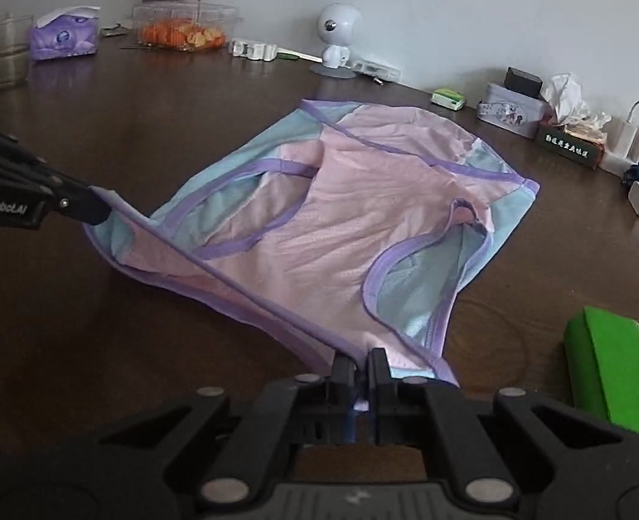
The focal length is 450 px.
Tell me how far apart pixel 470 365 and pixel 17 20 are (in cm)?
80.0

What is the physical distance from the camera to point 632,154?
0.578 metres

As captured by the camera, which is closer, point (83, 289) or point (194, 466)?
point (194, 466)

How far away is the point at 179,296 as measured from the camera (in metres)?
0.261

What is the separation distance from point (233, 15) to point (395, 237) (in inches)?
29.68

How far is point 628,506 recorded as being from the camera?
0.044m

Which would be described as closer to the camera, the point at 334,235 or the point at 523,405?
the point at 523,405

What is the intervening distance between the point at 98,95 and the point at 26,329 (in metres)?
0.442

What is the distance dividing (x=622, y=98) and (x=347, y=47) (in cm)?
52.5

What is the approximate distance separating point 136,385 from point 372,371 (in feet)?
0.468

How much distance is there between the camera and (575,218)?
0.429 m

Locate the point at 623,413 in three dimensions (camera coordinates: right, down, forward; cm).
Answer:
(15.1, 7.9, 18.0)

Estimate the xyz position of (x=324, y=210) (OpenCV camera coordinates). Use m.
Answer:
(0.004, -0.036, 0.330)

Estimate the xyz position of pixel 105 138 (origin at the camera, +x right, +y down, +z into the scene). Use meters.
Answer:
(-0.233, -0.128, 0.435)

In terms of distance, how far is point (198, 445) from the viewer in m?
0.072

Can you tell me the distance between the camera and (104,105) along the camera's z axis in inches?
20.32

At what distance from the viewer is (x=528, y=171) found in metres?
0.517

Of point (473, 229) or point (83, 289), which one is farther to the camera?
point (473, 229)

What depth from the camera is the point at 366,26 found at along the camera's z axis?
78.5 centimetres

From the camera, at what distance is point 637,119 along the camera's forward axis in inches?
23.18

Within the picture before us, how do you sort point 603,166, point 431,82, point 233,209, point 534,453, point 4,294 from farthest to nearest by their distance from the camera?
point 431,82, point 603,166, point 233,209, point 4,294, point 534,453

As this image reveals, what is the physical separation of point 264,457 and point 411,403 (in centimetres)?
4.3

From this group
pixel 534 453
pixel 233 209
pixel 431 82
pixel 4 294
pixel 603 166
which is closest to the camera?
pixel 534 453
